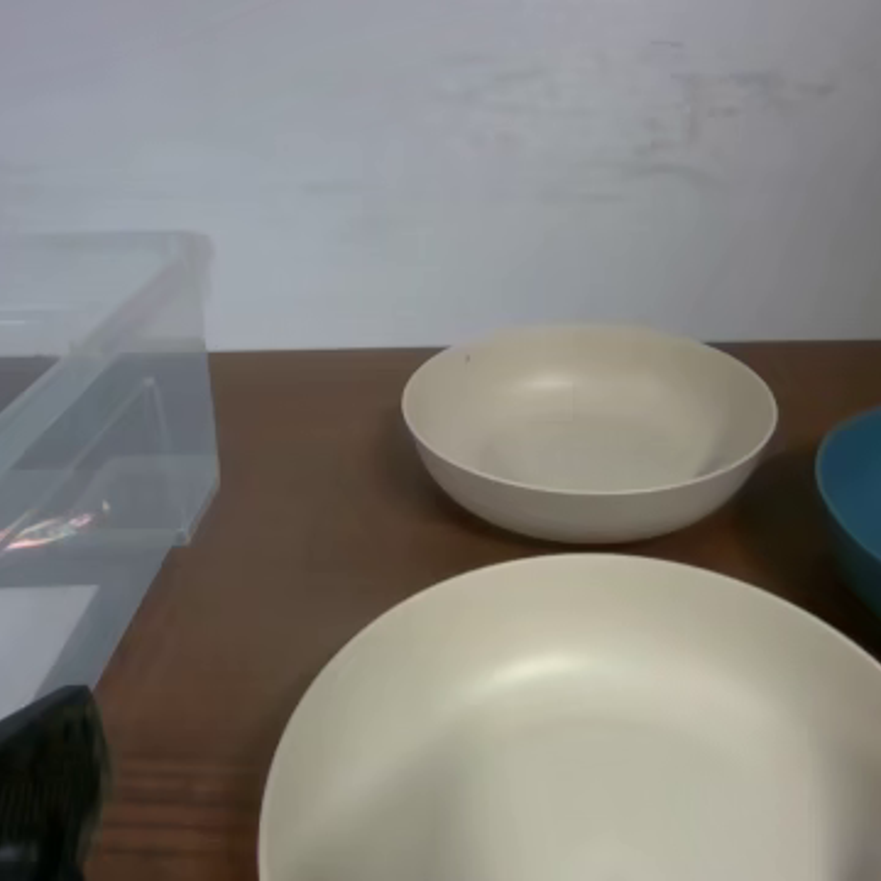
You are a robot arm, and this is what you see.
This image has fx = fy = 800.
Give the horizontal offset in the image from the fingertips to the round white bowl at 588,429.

Looks like 6.0 cm right.

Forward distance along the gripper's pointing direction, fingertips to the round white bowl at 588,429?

Around 38.3 cm to go.

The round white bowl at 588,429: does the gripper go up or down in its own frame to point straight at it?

It's down in the gripper's frame.

